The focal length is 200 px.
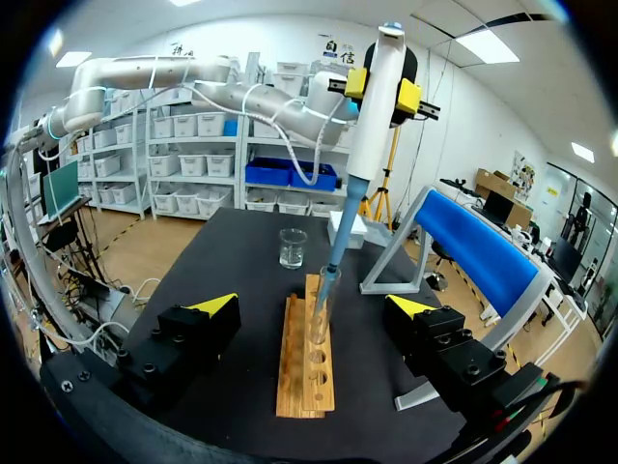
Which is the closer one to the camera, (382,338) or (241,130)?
(382,338)

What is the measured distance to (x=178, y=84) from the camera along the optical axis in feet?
1.20

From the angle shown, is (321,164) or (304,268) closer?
(304,268)

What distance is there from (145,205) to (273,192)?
5.645ft

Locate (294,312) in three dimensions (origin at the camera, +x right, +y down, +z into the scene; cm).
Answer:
(-3.4, 16.3, 35.9)

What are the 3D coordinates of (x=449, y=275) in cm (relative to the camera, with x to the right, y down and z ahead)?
(149.4, 53.7, 182.5)

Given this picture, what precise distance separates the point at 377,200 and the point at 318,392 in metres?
2.47

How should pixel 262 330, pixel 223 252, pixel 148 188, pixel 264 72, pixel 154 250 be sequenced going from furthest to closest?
pixel 148 188, pixel 264 72, pixel 154 250, pixel 223 252, pixel 262 330

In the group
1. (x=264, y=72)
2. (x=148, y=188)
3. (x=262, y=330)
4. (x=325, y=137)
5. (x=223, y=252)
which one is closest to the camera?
(x=262, y=330)

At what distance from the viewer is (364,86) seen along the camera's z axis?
127 millimetres

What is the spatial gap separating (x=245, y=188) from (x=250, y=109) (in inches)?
62.54

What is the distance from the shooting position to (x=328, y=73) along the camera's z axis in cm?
33.8

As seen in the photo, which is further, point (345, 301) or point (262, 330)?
point (345, 301)

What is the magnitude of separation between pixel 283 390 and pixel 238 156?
1.87m

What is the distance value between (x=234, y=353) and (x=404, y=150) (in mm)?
2613

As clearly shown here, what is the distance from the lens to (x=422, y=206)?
0.35 meters

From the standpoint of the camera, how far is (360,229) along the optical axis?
1.987 feet

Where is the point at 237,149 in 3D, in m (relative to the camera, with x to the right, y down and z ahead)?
(-0.702, -0.706, 1.701)

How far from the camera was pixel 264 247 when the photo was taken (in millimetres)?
567

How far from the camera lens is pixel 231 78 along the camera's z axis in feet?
4.81

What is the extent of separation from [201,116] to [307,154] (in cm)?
126.4

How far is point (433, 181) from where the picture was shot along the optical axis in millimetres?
2450

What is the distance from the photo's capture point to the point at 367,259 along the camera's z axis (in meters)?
0.58
